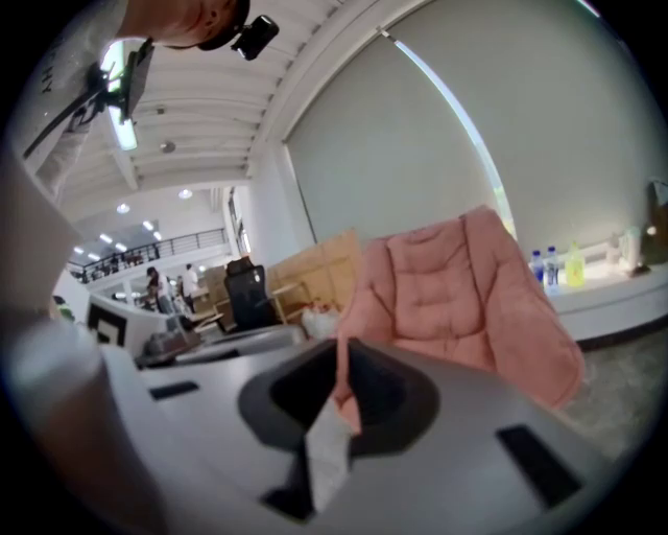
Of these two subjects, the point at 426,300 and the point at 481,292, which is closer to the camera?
the point at 481,292

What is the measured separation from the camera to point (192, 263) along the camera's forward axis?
9.751ft

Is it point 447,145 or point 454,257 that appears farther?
point 447,145

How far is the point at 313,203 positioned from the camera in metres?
1.627

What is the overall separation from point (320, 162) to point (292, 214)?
63.9 cm

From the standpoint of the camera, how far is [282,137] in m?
1.646

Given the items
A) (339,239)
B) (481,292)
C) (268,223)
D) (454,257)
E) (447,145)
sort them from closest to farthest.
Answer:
(481,292) < (454,257) < (447,145) < (339,239) < (268,223)

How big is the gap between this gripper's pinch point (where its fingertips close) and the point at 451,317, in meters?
0.567

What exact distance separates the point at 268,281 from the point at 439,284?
2464 mm

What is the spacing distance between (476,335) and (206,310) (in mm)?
3780

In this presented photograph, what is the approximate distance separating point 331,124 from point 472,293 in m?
1.649

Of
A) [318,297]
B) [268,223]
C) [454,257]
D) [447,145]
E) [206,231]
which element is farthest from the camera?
[206,231]

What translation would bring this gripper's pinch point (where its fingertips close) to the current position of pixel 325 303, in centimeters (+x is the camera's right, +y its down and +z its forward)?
(-9.5, 25.8, 108.9)

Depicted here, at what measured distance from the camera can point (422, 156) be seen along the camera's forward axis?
78.5 centimetres

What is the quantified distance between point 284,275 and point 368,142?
5.607ft

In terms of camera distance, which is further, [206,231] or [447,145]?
[206,231]

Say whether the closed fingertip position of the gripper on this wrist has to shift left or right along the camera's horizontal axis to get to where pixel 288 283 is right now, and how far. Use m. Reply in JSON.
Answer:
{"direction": "left", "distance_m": 0.622}

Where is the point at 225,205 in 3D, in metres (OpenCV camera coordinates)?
(-2.747, -1.428, 3.225)

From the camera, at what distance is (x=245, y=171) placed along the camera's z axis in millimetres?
2279

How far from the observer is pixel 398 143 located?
2.810 ft

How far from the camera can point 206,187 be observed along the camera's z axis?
197.0 centimetres

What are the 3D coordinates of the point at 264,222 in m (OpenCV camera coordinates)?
(-1.126, -0.637, 2.226)

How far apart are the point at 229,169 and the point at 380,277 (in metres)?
2.977

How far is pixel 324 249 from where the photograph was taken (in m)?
1.299

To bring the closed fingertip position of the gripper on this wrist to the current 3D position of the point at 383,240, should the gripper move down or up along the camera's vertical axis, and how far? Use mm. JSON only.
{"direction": "up", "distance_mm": 170}

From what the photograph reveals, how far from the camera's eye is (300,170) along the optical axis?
5.418 ft

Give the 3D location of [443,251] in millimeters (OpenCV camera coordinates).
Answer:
(427, -50, 569)
